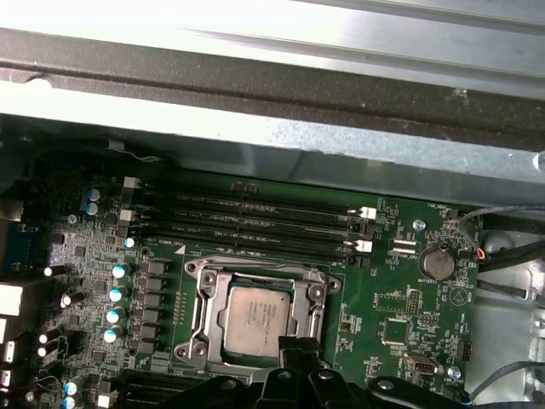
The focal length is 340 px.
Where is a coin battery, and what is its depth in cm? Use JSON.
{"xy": [438, 262], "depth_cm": 21.8}
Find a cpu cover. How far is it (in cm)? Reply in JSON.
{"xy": [202, 300], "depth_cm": 21.6}
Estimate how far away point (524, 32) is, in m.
0.247
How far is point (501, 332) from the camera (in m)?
0.238
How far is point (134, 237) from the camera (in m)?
0.212
